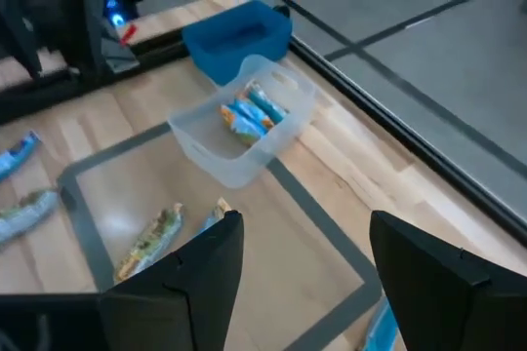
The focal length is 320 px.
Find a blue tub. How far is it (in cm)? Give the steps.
Pixel: (248, 30)
Edge pixels: (193, 61), (287, 18)
Size in pixels = √((287 - 193)² + (61 - 18)²) = 103 px
True size ≈ 20.1 cm
Depth = focal length × true size / size in pixels = 320 × 20.1 / 103 = 62.4 cm
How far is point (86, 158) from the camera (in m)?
0.496
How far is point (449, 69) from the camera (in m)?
2.006
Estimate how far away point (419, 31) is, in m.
2.248
